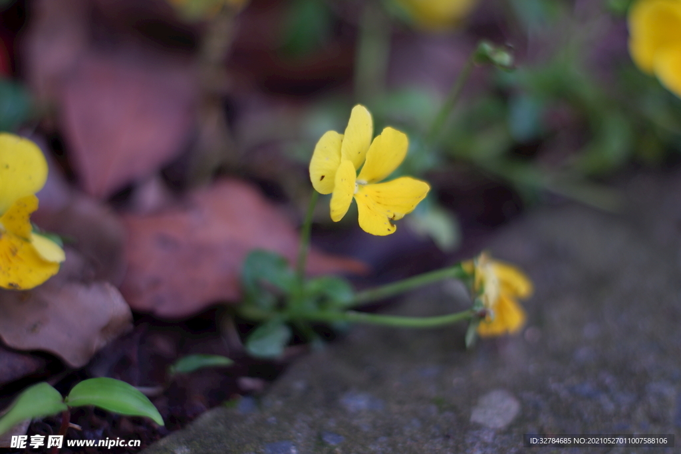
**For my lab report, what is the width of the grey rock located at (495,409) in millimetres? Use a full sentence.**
The breadth of the grey rock located at (495,409) is about 12 millimeters.

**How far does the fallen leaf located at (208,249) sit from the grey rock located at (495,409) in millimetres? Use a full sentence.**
The grey rock located at (495,409) and the fallen leaf located at (208,249) sit about 109 millimeters from each other.

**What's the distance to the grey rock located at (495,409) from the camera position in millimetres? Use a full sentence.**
The estimated depth of the grey rock located at (495,409) from the camera is 219 millimeters.

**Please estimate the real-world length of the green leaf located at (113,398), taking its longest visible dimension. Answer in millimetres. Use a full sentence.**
The estimated length of the green leaf located at (113,398) is 23 millimeters.

